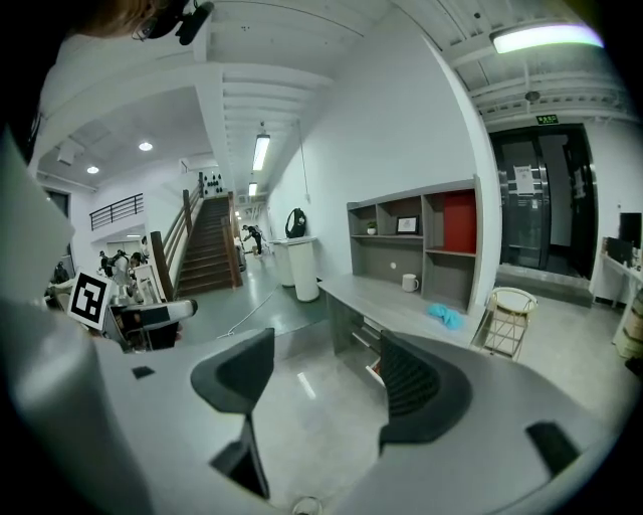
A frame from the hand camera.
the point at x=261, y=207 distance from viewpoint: 5.07 meters
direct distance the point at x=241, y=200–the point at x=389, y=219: 5.14 meters
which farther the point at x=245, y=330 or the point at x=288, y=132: The point at x=288, y=132
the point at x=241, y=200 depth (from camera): 4.61 meters
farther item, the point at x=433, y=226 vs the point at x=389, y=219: The point at x=389, y=219
